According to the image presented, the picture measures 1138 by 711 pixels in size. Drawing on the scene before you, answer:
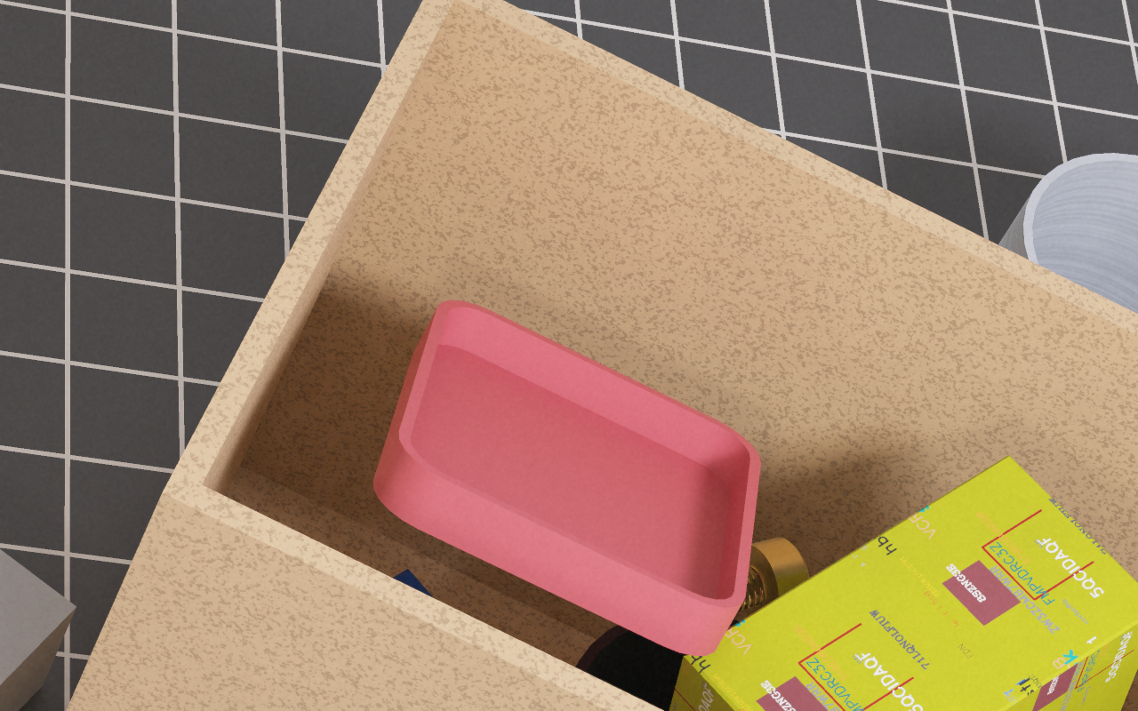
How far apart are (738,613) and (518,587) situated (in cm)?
7.0

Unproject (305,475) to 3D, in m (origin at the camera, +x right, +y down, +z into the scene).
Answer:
(-0.079, 0.036, 1.323)

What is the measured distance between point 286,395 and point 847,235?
0.201m

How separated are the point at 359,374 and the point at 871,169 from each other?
277 millimetres

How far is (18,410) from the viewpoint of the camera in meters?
1.318

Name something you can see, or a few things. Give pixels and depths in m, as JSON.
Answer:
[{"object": "tray", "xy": [573, 478], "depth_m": 1.161}]

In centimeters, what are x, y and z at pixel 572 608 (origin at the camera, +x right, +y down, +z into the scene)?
(0.1, 7.6, 132.7)

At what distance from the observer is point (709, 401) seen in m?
1.245

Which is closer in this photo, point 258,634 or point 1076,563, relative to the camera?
point 258,634

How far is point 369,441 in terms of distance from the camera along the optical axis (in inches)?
51.29

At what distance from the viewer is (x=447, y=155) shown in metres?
1.210

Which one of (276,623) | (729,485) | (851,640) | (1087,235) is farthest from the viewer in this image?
(1087,235)

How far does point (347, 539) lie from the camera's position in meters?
1.325

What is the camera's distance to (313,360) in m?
1.286

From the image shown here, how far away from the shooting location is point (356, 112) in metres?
1.435

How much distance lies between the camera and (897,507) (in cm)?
125.1

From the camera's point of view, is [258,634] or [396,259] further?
[396,259]

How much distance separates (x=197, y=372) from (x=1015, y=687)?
0.329 metres
